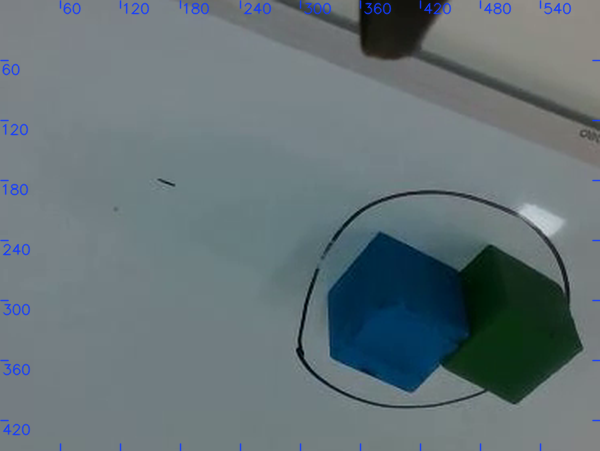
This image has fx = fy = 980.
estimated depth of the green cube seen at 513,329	46.2 cm
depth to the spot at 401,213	47.9 cm
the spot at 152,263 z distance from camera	49.9 cm
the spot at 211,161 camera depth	45.9 cm
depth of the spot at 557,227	48.7 cm
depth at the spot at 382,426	58.1 cm
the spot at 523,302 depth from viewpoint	46.7 cm
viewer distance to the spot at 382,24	10.6 cm
